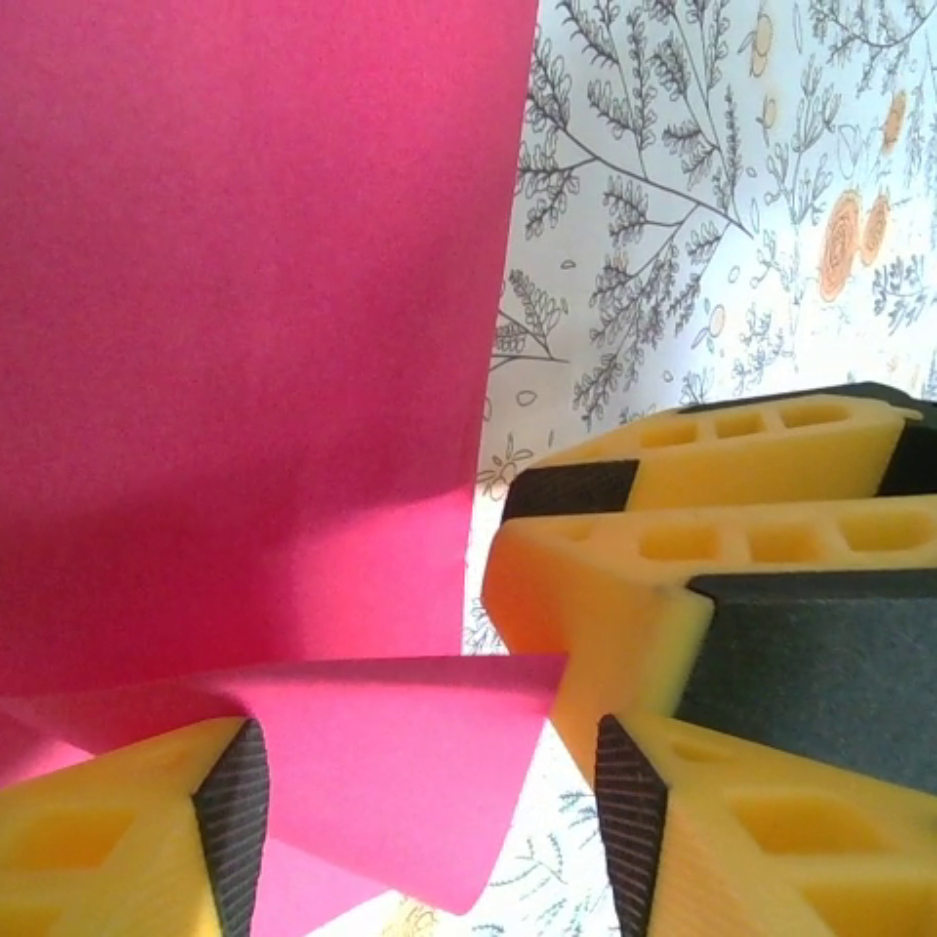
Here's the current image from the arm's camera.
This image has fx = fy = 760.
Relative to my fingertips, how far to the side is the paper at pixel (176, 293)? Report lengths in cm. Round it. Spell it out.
Left: three centimetres

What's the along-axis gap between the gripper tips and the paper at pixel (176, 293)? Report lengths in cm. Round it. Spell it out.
Two centimetres

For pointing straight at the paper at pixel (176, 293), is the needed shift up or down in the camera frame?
Up

